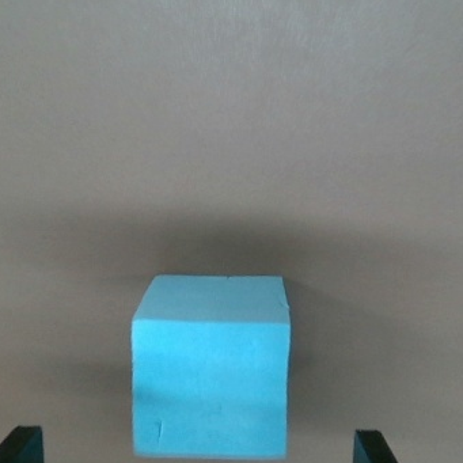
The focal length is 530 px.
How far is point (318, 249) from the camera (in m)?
0.252
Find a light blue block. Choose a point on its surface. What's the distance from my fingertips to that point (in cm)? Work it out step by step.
Where the fingertips would meet: at (200, 441), depth ≈ 16.4 cm
Light blue block: at (209, 334), depth ≈ 20.2 cm
Forward = object depth − fingertip depth = 20.2 − 16.4 = 3.8 cm
Right of the fingertips ≈ 0.1 cm
Down from the fingertips ≈ -2.7 cm
Distance = √(forward² + right² + down²) = √(3.8² + 0.1² + (-2.7)²) = 4.7 cm
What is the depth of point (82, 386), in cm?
27.3
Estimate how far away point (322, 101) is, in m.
0.236
